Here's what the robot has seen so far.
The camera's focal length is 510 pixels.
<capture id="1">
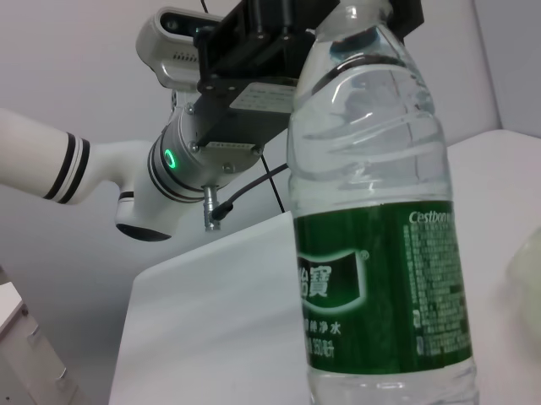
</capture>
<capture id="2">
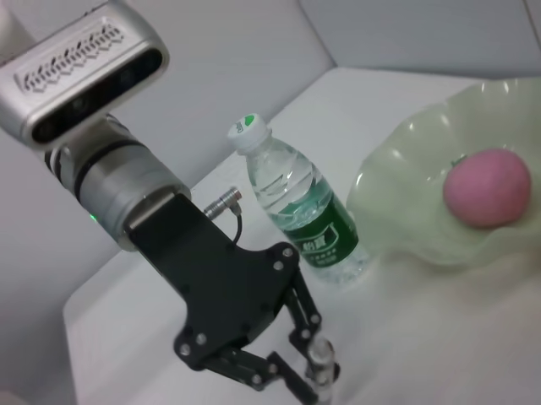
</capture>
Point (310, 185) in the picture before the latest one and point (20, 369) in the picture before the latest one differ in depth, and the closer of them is point (310, 185) in the picture before the latest one.
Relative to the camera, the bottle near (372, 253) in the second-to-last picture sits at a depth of 0.130 metres.
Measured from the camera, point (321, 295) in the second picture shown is 0.482 metres away.
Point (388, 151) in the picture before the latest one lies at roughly 0.139 metres from the camera.
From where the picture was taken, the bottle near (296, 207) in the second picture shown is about 0.425 metres away.
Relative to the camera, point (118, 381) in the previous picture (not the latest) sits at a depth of 0.514 metres.
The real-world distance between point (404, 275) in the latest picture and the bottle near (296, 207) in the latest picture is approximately 0.112 metres.
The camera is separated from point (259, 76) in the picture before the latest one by 0.182 metres.
